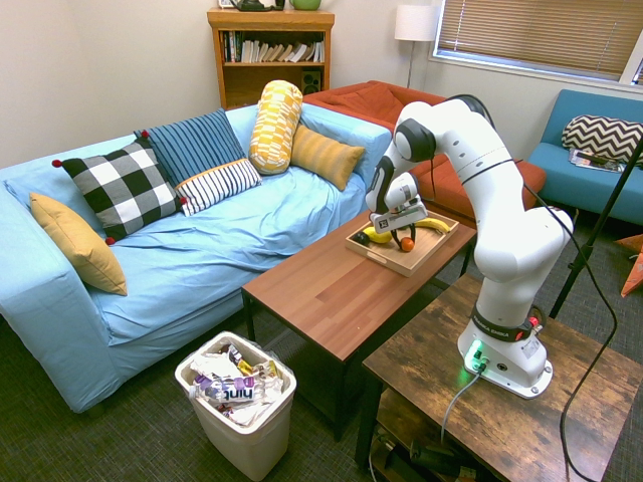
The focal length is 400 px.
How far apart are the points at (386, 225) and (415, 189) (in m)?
0.213
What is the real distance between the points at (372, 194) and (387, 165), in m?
0.147
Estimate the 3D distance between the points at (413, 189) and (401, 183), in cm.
4.5
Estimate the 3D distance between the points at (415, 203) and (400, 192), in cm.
15.9
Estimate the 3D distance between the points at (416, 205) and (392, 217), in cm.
9.5
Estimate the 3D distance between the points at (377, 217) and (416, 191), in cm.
19.7
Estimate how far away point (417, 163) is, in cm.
111.4
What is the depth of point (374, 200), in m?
1.271
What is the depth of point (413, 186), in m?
1.282
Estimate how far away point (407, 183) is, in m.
1.277
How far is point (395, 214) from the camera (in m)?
1.426
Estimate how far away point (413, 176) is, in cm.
128.8
